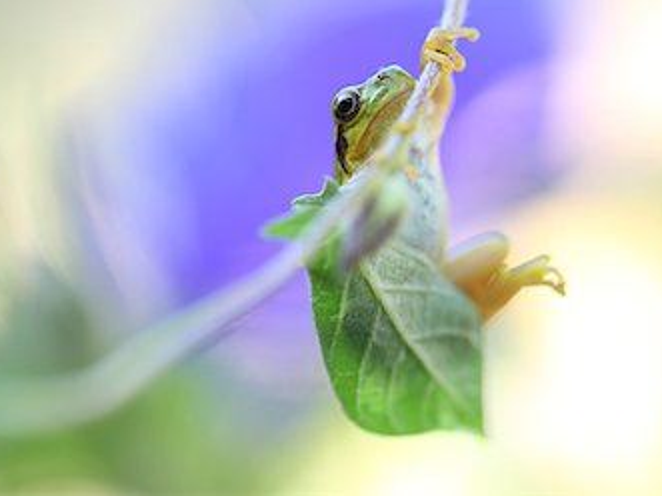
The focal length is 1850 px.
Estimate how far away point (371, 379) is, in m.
0.191
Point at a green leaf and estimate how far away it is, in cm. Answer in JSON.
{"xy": [399, 343], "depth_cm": 19.1}
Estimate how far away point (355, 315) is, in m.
0.192
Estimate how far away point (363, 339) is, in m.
0.193
